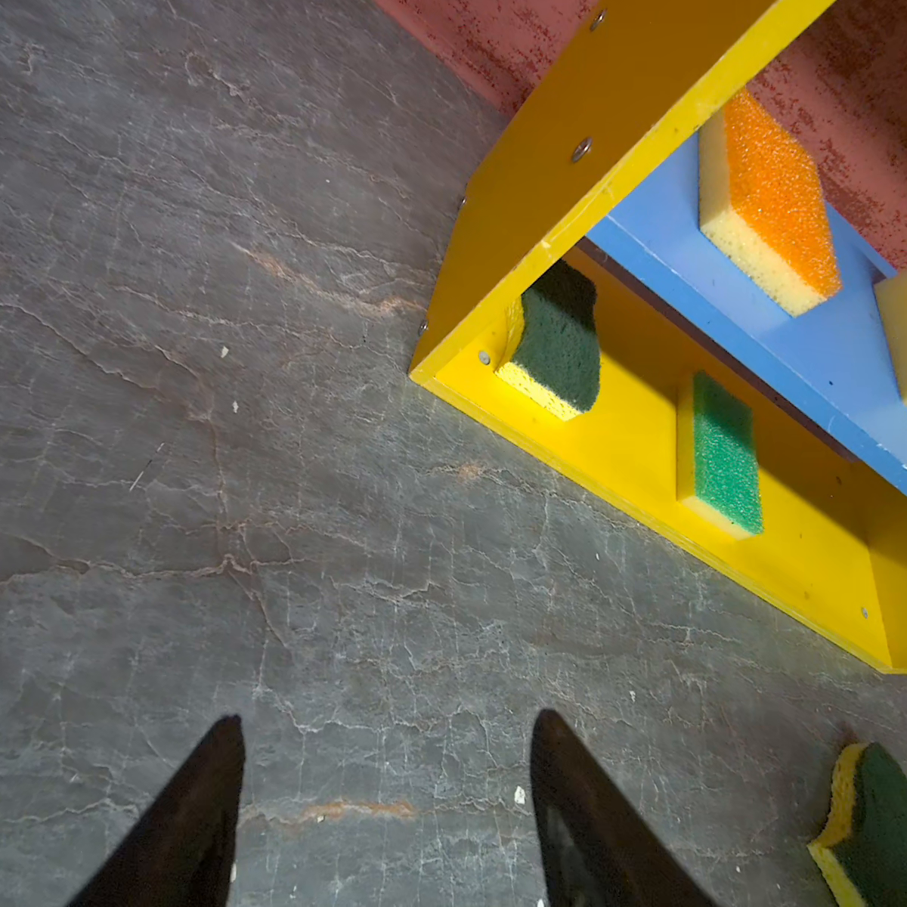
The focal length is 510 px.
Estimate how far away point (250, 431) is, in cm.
25.8
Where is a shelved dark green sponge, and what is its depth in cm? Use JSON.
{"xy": [552, 366], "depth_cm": 33.2}
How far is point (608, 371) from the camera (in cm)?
39.8
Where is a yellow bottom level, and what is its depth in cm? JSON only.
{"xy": [854, 561], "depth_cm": 47.6}
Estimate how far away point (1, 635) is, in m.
0.187
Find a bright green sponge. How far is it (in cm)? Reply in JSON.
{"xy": [718, 477], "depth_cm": 38.4}
